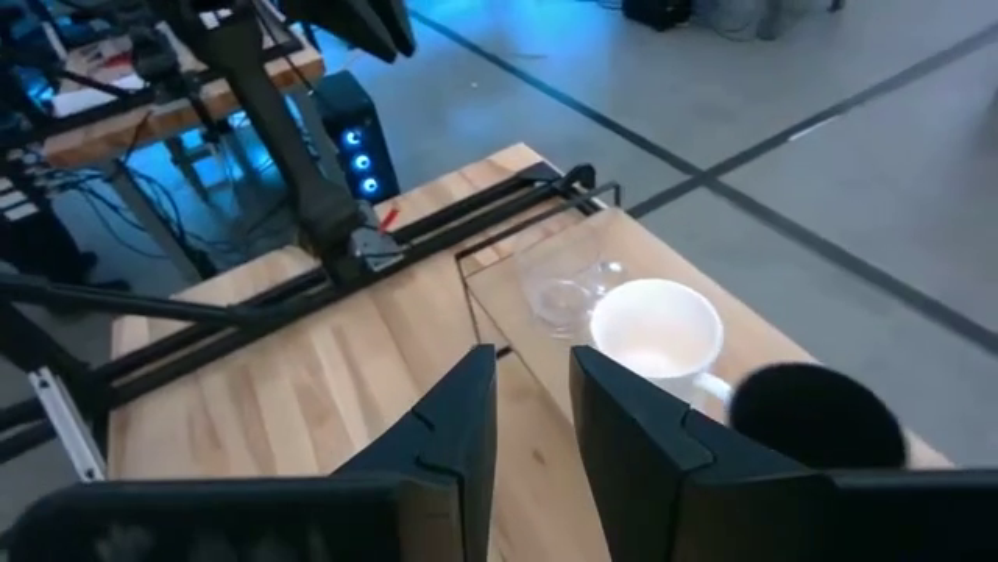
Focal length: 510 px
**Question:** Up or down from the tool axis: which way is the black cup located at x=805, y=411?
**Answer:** Move the gripper down.

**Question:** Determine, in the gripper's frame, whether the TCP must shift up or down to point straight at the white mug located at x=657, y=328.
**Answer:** You'd move down.

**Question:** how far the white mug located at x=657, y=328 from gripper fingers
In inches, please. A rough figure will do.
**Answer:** Around 12 inches, I'd say.

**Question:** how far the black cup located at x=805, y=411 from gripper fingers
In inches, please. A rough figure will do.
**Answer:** Around 9 inches, I'd say.

